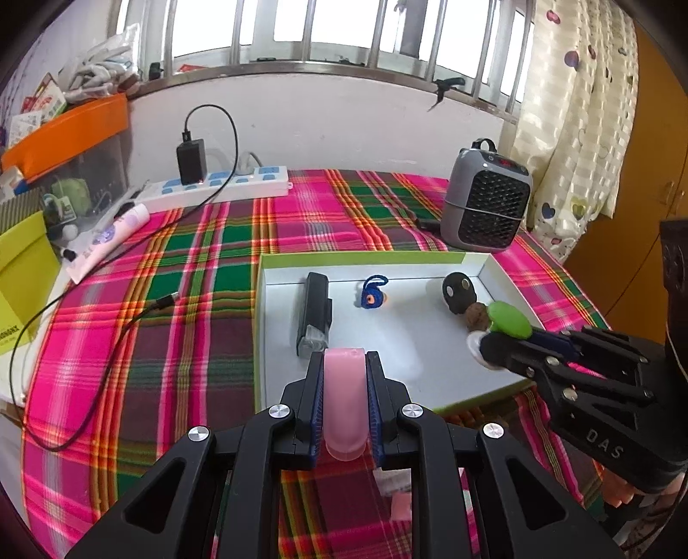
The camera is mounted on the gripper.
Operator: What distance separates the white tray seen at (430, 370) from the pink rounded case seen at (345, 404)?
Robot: 117 mm
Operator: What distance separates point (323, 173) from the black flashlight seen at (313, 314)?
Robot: 361 mm
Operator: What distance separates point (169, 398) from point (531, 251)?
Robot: 512 mm
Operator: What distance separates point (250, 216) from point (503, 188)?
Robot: 314 mm
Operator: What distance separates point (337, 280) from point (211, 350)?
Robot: 126 mm
